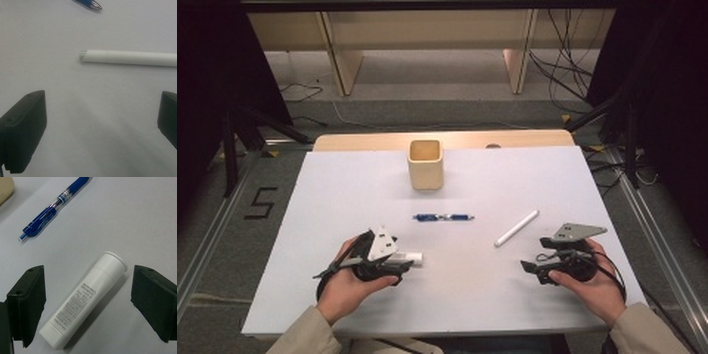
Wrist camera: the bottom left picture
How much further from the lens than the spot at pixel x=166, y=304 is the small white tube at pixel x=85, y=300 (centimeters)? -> 5.1 cm.
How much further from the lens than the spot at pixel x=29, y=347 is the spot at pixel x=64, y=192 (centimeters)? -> 8.3 cm.
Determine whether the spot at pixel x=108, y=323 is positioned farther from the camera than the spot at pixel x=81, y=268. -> No.
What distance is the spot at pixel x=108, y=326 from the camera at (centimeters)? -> 13.5 cm.
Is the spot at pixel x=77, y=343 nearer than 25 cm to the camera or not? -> Yes.
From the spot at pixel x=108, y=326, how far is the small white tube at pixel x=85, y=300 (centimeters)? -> 3.1 cm.
